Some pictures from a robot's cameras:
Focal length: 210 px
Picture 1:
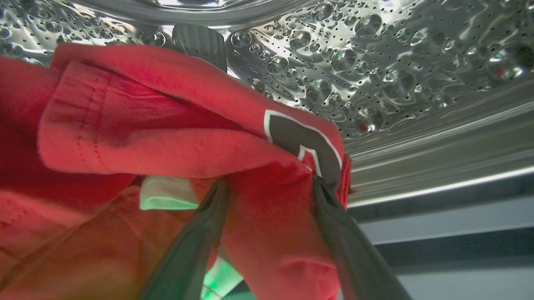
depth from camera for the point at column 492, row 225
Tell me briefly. Roughly 15.9 cm.
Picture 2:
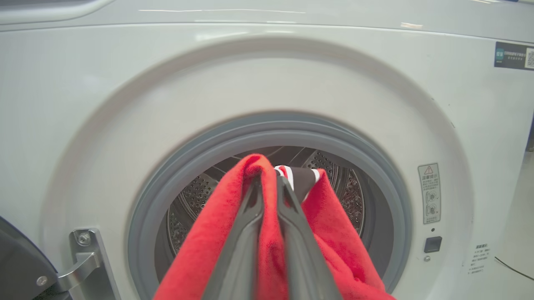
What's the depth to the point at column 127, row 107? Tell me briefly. 15.7 cm, roughly.
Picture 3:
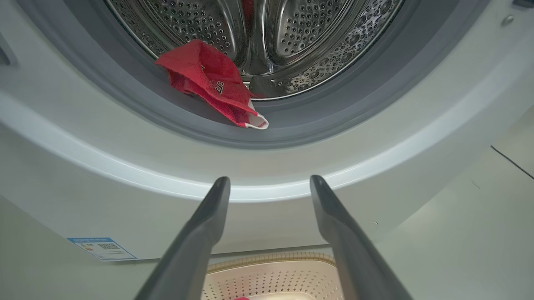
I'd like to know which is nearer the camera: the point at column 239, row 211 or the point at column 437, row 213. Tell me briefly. The point at column 239, row 211.
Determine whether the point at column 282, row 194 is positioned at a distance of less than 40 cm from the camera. yes
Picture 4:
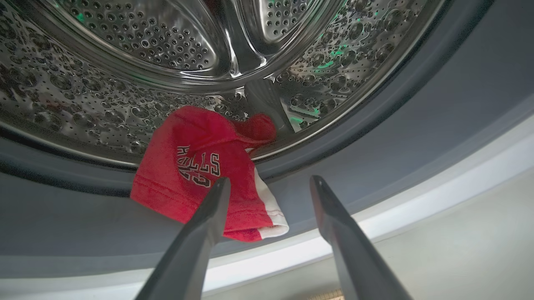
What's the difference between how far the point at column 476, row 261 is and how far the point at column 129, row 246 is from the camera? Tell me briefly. Something like 21.7 cm.
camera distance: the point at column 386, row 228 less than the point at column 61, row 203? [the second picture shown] no
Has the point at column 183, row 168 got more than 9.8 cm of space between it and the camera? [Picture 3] yes
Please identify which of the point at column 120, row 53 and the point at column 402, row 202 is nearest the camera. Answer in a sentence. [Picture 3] Pretty sure it's the point at column 120, row 53.
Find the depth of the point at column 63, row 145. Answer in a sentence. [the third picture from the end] The point at column 63, row 145 sits about 14.8 cm away.
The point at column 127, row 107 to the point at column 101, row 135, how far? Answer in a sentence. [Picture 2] They're about 3.1 cm apart.
